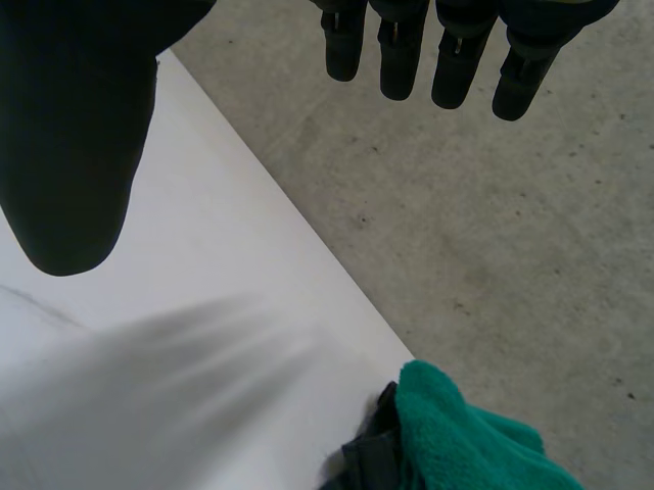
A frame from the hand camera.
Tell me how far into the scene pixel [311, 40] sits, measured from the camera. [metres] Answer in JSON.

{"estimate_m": 0.70}

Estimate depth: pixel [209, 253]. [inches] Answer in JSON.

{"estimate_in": 14}

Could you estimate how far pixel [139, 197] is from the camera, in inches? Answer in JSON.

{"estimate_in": 13}

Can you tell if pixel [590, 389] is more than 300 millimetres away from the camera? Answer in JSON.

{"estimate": true}

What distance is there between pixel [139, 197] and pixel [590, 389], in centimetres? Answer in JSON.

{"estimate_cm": 63}

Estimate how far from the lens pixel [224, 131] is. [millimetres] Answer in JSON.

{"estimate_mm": 688}

